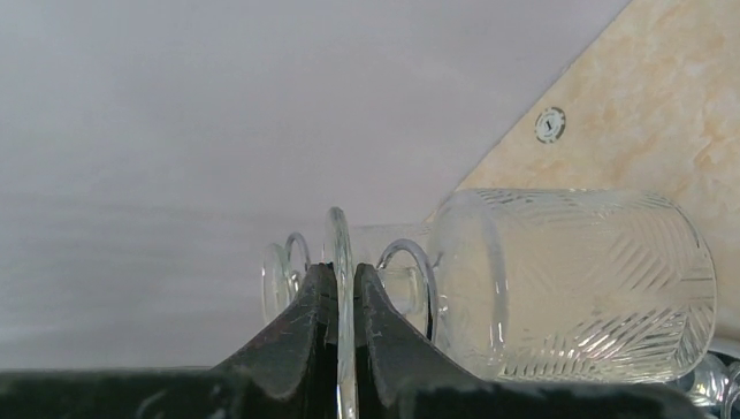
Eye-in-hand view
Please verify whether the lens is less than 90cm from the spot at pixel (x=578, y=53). Yep
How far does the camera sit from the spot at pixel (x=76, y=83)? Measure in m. 0.442
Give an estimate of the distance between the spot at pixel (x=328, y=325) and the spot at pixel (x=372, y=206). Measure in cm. 59.1
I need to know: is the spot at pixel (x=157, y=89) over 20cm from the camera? Yep
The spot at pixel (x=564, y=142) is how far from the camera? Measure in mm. 535
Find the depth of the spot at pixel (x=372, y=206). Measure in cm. 69.0
